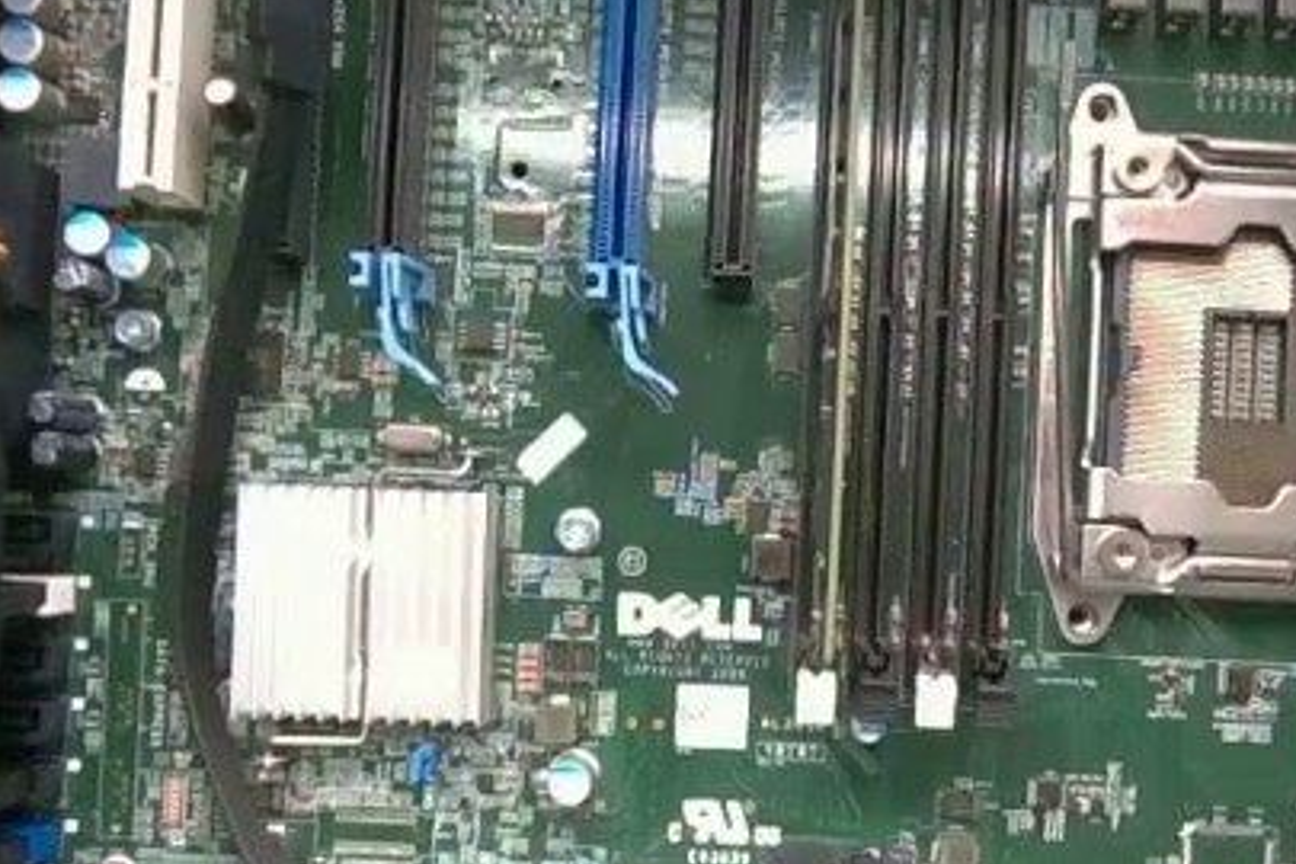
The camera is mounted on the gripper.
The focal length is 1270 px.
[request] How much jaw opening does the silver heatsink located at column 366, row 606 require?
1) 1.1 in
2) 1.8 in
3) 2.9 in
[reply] 2
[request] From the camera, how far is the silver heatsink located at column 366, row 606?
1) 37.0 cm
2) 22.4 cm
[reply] 2
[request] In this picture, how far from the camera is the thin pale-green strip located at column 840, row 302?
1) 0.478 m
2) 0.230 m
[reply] 2
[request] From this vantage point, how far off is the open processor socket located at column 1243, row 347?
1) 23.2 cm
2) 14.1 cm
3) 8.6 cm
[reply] 1
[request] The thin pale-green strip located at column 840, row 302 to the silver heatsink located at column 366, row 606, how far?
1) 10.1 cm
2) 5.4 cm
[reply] 1
